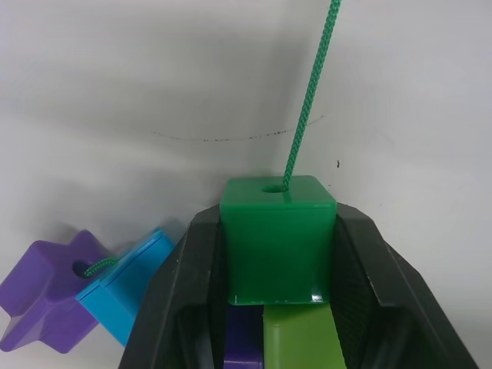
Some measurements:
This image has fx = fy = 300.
Please check if the green block seen at x=279, y=232's width goes beyond 10 millimeters. Yes
